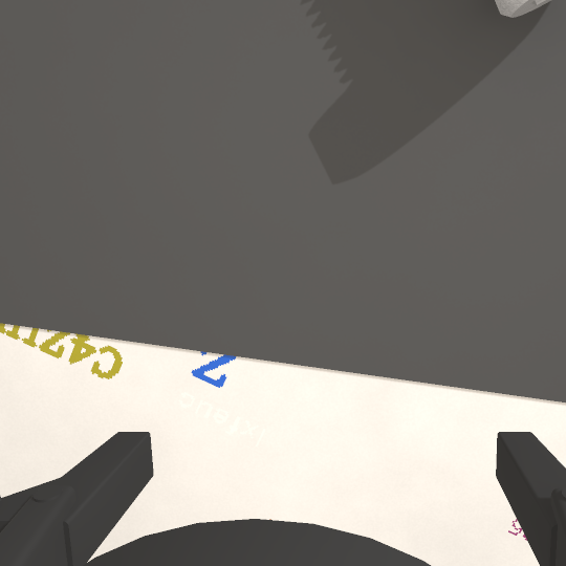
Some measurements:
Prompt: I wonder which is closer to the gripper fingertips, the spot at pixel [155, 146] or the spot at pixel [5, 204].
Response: The spot at pixel [155, 146].

